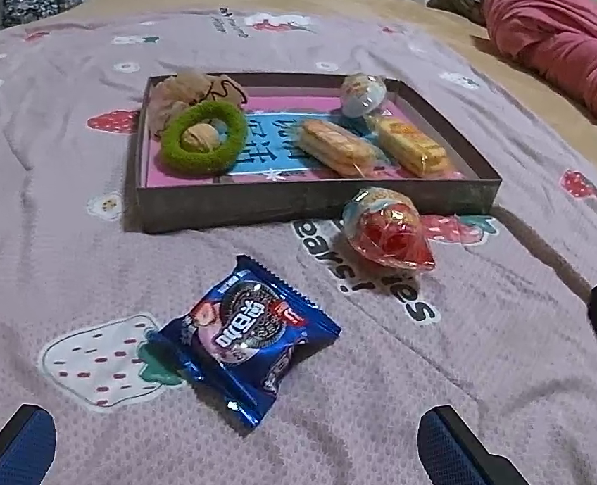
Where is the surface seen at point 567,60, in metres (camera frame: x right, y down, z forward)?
(0.606, -0.412, 0.770)

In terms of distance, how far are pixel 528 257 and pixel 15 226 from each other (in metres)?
0.397

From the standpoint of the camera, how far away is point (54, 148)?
0.362 m

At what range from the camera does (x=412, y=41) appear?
820 millimetres

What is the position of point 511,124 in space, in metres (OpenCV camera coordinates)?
(0.302, -0.169, 0.545)

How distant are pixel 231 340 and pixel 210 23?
724 millimetres

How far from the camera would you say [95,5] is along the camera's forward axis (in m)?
1.036

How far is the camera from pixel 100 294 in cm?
23.6

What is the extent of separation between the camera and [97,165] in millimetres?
350

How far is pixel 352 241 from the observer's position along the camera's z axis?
27.4cm

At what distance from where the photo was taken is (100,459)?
0.158 meters

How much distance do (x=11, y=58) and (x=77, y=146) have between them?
378 millimetres

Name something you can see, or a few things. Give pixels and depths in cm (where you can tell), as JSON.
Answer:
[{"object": "blue cookie packet", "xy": [246, 338], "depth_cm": 20.4}, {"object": "dark shallow tray", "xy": [304, 204], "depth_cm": 32.1}, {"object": "clear wrapped ball", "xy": [362, 93]}, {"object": "green ring", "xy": [203, 139]}, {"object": "brown pouch", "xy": [181, 88], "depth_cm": 40.7}, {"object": "red wrapped candy ball", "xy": [390, 231], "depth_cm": 26.2}]

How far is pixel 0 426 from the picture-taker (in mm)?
156

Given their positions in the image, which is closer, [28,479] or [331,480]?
[28,479]

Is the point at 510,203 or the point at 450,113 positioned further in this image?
the point at 450,113

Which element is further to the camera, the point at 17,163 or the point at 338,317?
the point at 17,163

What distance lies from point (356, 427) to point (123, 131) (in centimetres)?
35.4
